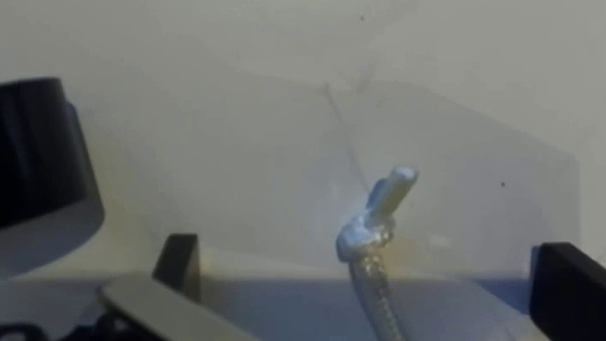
Q1. Estimate the real-world distance between the spot at pixel <478, 50> and the spot at pixel <516, 138>. Use centimeters.
A1. 2.3 cm.

Q2. Estimate how far from the lens the spot at pixel <516, 138> is. Use centimeters.
A2. 15.3 cm.

Q3. how far the spot at pixel <412, 72> from the spot at pixel <368, 197>
Use centimeters.
A3. 3.1 cm.

Q4. How much more distant than the spot at pixel <183, 270> is the spot at pixel <350, 72>, in centimeters?
A4. 2.1 cm.

Q5. What depth does the camera see the spot at pixel <412, 72> at, in centimeters?
A5. 15.0 cm.

Q6. What is the depth value of the spot at pixel <478, 50>, in centimeters?
A6. 15.0 cm.

Q7. Roughly how far is the spot at pixel <350, 72> from the spot at pixel <79, 12> in the actual scene, in centimeters?
A7. 6.5 cm.

Q8. Camera distance of the spot at pixel <79, 12>, in centimeters?
A8. 14.3 cm.

